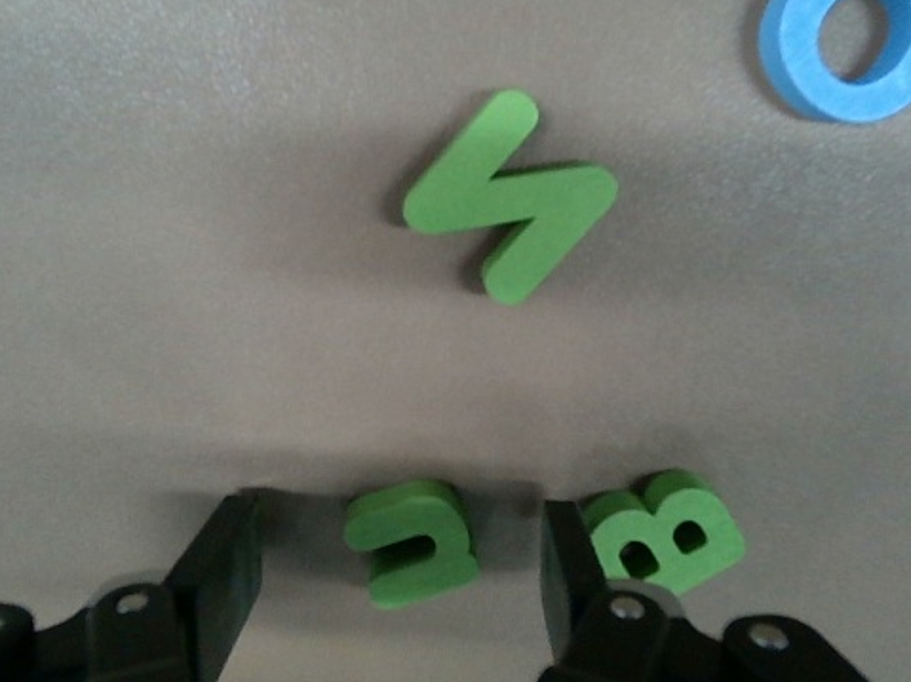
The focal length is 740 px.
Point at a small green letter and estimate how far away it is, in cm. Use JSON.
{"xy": [411, 529], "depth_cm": 14.9}
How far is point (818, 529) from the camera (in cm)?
16.4
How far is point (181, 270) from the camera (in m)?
0.142
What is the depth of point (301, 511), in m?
0.155
